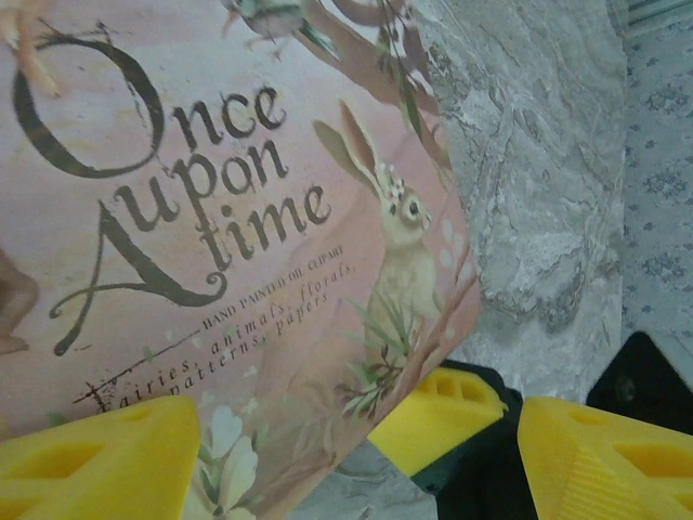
Say whether the surface at (576, 119) sits closer to the lens than the surface at (113, 377) does. (Y/N) N
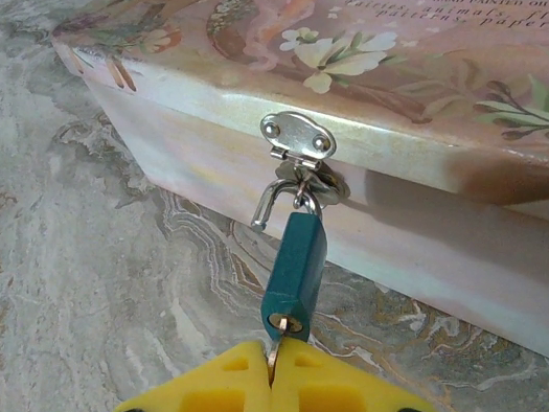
Say whether the surface at (248, 284) sits closer to the lens than the surface at (362, 185) does. (Y/N) N
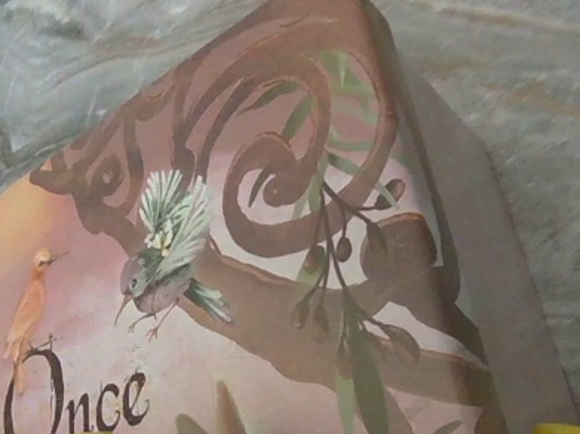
Say whether the surface at (55, 0) sits closer to the lens than the surface at (298, 52) does. (Y/N) N
